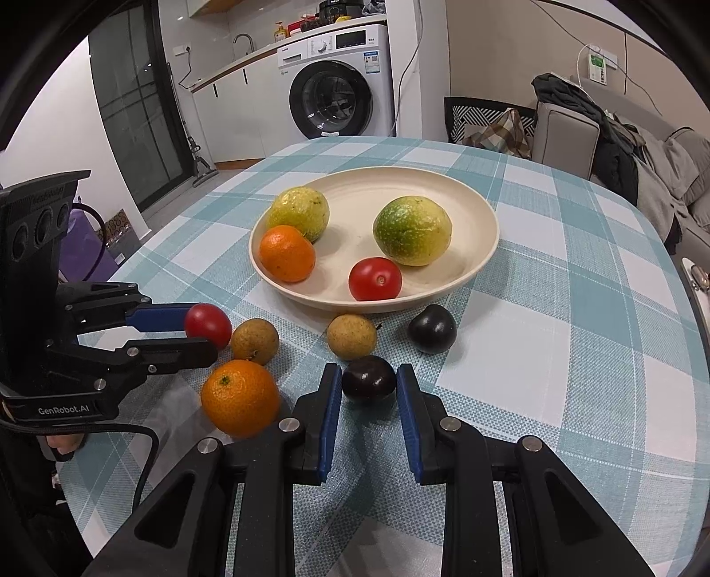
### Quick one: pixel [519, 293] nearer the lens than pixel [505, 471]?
No.

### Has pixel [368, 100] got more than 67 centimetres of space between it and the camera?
Yes.

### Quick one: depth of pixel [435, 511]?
9.4 centimetres.

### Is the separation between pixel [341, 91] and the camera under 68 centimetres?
No.

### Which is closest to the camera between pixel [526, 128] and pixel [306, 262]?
Pixel [306, 262].

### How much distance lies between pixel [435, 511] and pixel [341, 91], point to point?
163.1 centimetres.

